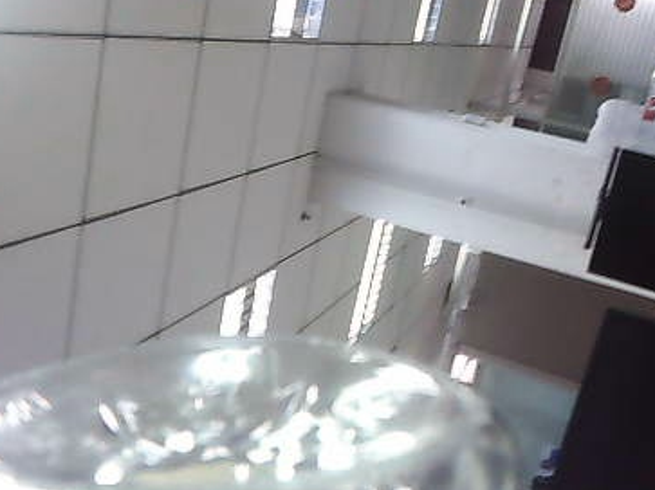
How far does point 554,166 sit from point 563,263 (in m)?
0.451

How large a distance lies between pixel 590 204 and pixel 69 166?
2403 mm

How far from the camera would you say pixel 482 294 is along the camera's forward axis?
3.999 m

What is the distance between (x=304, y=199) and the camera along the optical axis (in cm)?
406.7

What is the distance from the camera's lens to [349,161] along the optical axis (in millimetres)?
4124

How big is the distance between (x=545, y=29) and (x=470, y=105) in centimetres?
87.7

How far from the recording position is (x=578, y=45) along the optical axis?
6.295 metres

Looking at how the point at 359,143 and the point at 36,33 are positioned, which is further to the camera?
the point at 359,143

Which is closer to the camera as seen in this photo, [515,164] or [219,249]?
[219,249]

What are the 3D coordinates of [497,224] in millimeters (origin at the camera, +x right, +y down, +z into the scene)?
(804, -100, 3902)

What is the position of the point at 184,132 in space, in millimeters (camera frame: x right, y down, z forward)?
(-498, -394, 2829)

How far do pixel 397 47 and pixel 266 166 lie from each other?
4.993 ft

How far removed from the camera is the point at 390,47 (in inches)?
179.29

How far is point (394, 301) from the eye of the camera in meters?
6.171

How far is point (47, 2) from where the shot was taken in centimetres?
205.8

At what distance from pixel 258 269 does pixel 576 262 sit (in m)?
1.452

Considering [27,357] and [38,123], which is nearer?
[38,123]

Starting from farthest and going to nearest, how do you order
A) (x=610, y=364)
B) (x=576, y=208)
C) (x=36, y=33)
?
(x=576, y=208) → (x=36, y=33) → (x=610, y=364)

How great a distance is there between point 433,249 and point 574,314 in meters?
2.824

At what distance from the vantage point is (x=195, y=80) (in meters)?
2.794

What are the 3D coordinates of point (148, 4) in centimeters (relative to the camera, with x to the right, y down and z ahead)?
(-54.1, -73.0, 244.2)

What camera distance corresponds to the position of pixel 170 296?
3088 millimetres

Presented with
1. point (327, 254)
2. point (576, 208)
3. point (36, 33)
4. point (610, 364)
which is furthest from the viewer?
point (327, 254)
